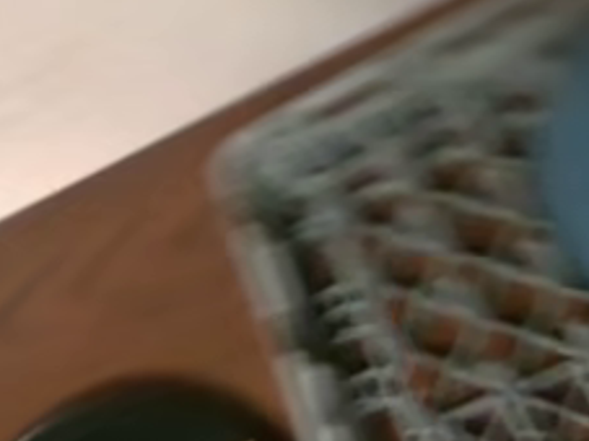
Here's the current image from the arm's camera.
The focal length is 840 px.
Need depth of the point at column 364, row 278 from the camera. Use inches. About 23.8 inches.
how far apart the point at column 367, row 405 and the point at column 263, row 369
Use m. About 0.093 meters.
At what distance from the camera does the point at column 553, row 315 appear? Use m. It's 0.551 meters away.
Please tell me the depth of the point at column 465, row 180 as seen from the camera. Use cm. That's 60.7 centimeters.
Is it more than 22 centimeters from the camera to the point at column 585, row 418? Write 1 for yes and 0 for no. 1
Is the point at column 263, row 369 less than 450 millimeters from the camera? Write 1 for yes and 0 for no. 0
